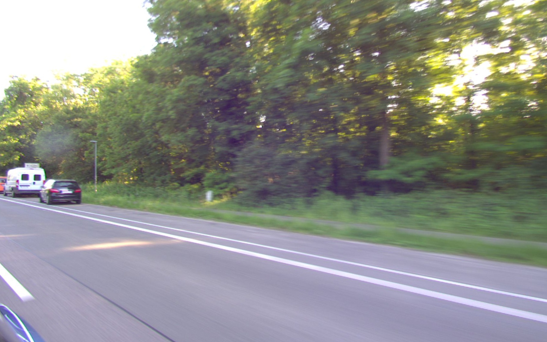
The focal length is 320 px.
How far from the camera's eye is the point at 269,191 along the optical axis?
62.6 feet

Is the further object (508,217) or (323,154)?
(323,154)

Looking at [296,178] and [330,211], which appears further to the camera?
[296,178]

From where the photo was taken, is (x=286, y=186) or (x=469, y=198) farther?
(x=286, y=186)

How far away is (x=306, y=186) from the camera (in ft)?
53.2

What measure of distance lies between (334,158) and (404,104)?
4.34 m

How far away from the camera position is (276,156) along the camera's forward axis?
1665 centimetres

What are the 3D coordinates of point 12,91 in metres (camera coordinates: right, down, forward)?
(-45.61, -13.57, 57.17)

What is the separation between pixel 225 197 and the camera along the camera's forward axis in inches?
798

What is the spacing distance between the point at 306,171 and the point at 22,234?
11.4m

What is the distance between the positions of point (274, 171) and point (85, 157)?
3221 centimetres

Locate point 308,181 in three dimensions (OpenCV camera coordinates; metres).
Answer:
(1.80, 0.51, 16.34)

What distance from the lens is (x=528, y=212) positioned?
10049 mm

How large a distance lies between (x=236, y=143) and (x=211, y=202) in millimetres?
4333

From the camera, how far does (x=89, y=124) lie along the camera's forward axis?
109 feet

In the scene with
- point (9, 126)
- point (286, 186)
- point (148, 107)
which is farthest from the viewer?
point (9, 126)

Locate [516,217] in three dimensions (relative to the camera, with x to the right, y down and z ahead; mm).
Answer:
(7606, 1415, 9884)

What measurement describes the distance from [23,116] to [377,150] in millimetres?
66509

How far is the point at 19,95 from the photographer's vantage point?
2313 inches

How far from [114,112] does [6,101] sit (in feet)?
140

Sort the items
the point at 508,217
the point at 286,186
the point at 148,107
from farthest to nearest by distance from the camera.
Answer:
1. the point at 148,107
2. the point at 286,186
3. the point at 508,217

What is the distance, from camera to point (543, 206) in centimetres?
1003

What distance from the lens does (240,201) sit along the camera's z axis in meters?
18.1
